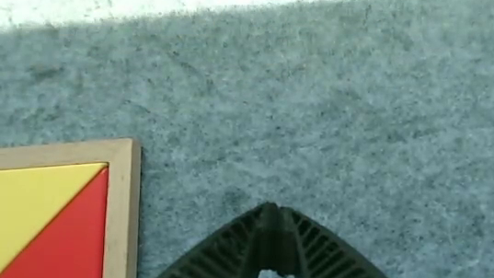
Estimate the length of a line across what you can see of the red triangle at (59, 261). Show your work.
Real size ≈ 3.5 cm
Opposite edges: (14, 259), (101, 264)
Size in the image = √((101 - 14)² + (264 - 259)²) = 87 px
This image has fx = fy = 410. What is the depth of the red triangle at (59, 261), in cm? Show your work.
Distance from the camera = focal length × real size / size in the image = 410 × 3.5 / 87 = 16.5 cm
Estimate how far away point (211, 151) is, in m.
0.177
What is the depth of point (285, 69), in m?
0.185
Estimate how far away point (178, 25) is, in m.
0.194
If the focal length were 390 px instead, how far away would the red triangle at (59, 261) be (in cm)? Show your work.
Distance from the camera = focal length × real size / size in the image = 390 × 3.5 / 87 = 15.7 cm
